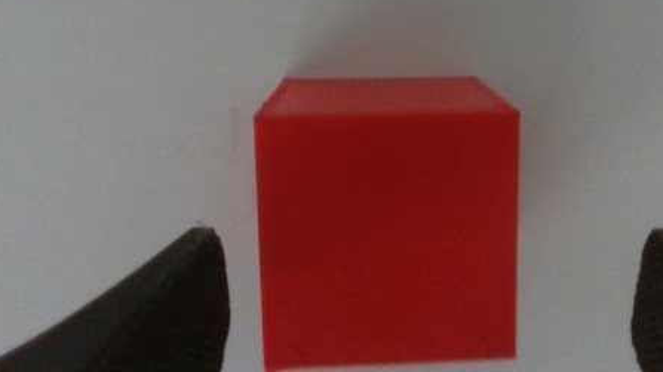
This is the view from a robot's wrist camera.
<question>How much do I need to move up or down, in my own frame, to center the gripper on the red cube, in inches?</question>
<answer>Up by 0.4 in</answer>
<question>Left/right offset of the red cube with respect to the end effector, in inches?</question>
<answer>Left by 0.3 in</answer>
<question>From the camera, how far is the red cube, in inches?</question>
<answer>4.8 in</answer>
